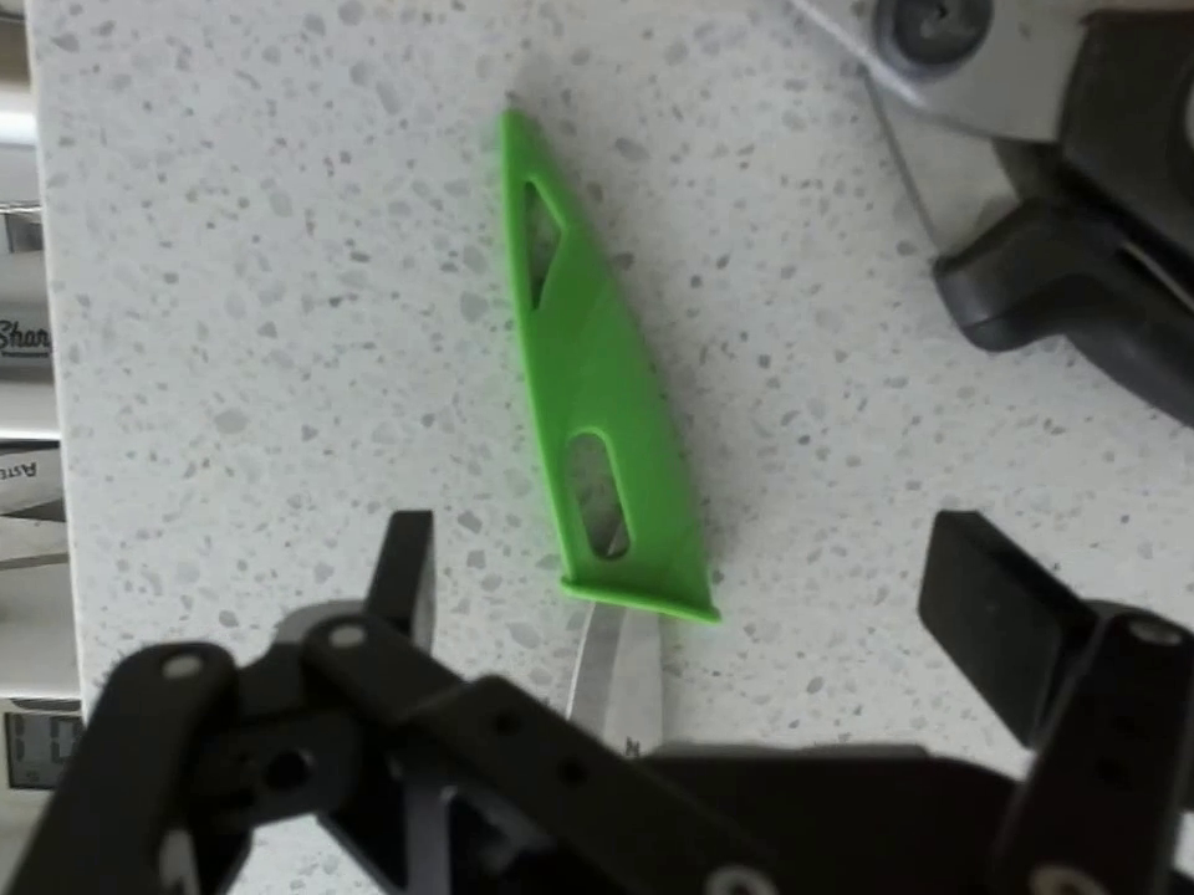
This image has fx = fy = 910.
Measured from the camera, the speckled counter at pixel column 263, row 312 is seventeen centimetres away.
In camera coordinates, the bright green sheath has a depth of seventeen centimetres.
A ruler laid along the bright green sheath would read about eight centimetres.
